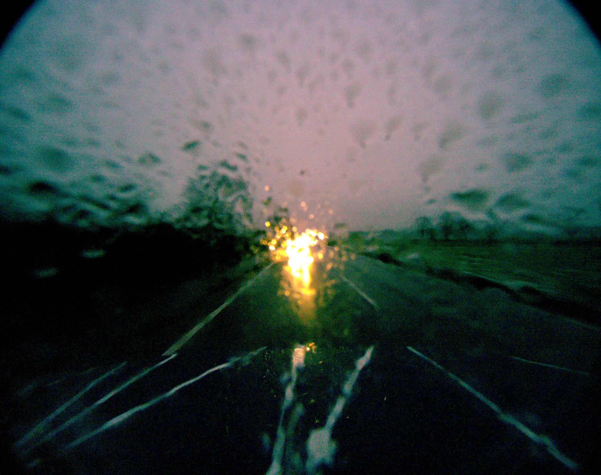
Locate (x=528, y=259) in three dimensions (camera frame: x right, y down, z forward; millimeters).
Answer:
(24267, 2066, 22566)

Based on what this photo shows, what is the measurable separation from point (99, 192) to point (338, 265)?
11182mm

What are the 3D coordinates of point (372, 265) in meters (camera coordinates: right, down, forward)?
(4.26, 1.54, 12.71)

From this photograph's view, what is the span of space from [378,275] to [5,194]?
36.8m

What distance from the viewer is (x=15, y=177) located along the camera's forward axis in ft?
65.8

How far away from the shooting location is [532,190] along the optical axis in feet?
5.47

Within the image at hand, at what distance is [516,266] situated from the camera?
17668mm

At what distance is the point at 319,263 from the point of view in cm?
1328

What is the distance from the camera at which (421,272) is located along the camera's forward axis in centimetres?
1052

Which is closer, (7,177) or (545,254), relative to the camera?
(7,177)

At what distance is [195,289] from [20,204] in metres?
28.0

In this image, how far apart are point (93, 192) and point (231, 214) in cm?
1620

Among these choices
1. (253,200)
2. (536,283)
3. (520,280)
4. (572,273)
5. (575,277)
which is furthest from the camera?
(253,200)

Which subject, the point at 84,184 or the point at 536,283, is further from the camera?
the point at 536,283

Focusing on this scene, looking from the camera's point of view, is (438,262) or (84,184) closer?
(84,184)

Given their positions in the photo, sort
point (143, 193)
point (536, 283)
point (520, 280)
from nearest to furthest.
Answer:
point (143, 193)
point (536, 283)
point (520, 280)

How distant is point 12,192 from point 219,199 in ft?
64.6

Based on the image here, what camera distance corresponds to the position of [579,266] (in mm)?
17108

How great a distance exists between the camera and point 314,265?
40.5ft

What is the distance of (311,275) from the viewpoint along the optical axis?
933 cm

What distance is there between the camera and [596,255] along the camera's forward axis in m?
27.3

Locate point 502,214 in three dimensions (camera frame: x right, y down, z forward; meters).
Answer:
(1.76, -0.22, 1.85)

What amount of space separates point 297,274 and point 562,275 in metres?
17.5
